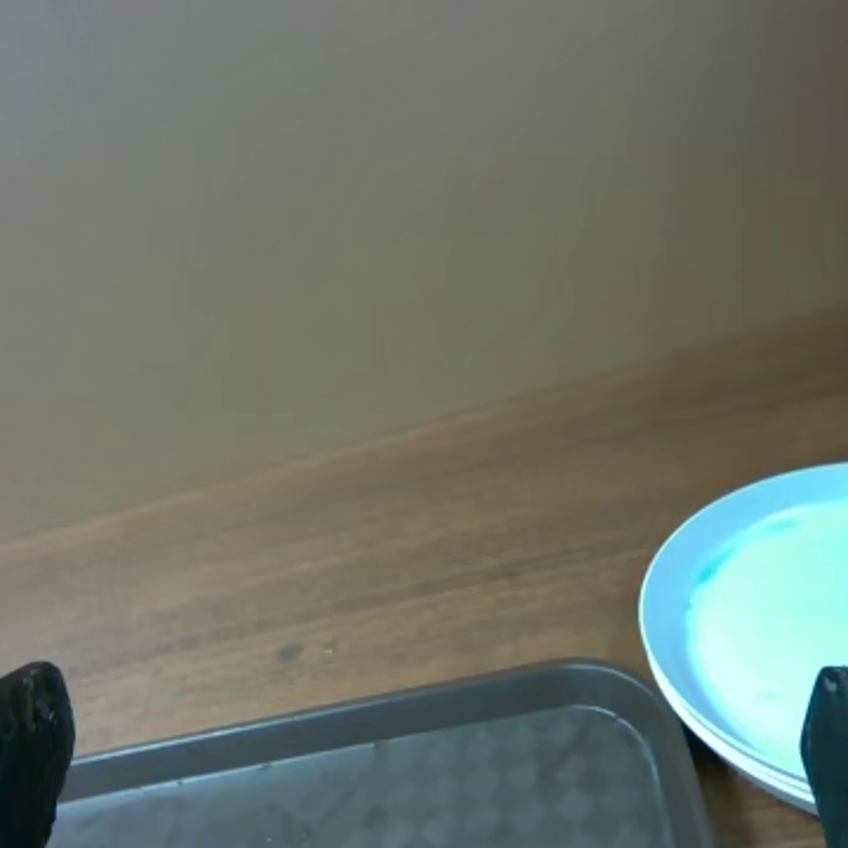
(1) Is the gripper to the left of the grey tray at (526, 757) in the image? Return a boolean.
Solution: true
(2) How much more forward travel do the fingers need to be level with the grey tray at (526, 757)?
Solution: Around 0.154 metres to go.
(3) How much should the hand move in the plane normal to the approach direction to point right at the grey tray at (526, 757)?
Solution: You'd move 0.035 metres right and 0.182 metres down.
